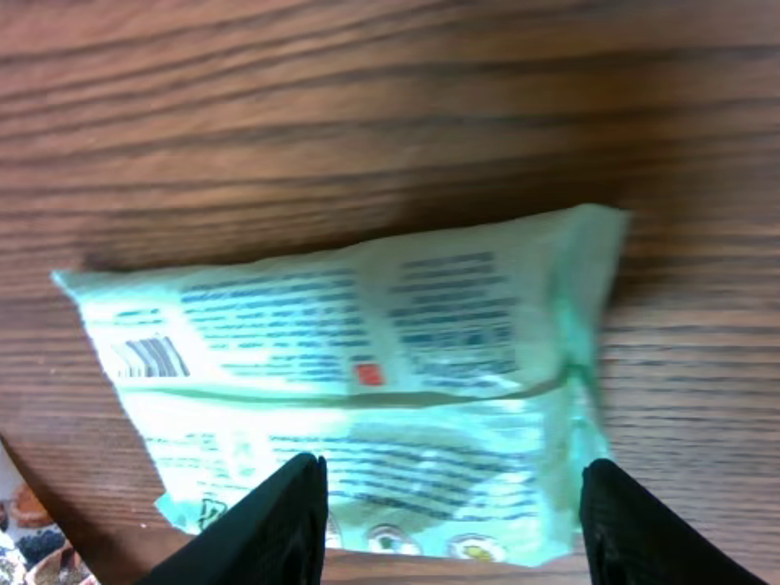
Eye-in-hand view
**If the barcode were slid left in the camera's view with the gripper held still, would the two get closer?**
No.

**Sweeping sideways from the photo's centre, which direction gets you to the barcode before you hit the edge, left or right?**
Left.

